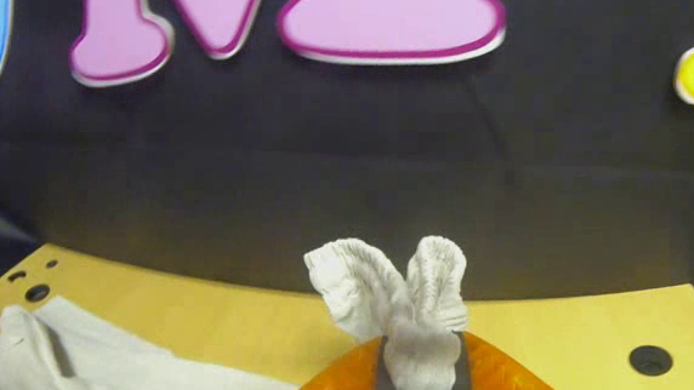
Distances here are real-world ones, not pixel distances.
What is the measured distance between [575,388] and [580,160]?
0.925ft

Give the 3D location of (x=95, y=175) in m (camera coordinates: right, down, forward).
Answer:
(-0.307, -0.020, 0.396)

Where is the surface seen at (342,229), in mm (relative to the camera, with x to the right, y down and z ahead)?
(-5, 39, 386)

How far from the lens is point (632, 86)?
0.237 meters

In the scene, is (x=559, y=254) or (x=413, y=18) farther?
(x=559, y=254)

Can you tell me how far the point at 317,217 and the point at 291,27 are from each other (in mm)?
204

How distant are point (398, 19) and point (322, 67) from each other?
0.069 m

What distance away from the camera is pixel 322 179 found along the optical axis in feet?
1.127

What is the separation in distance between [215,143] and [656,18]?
39.2 centimetres

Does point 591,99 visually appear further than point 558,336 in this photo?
No

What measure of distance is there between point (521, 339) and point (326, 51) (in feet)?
1.348

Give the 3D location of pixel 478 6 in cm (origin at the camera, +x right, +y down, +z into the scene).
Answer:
(8.6, -14.8, 22.6)

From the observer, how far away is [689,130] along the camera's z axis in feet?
0.817

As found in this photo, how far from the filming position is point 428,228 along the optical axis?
0.369 metres

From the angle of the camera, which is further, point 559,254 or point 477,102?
point 559,254

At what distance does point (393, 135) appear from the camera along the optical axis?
30.3 cm

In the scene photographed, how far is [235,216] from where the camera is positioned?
1.309ft

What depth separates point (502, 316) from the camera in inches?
17.36

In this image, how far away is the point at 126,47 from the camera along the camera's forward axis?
0.283 metres

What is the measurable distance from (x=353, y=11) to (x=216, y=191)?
23.6cm

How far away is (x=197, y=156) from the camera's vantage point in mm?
347
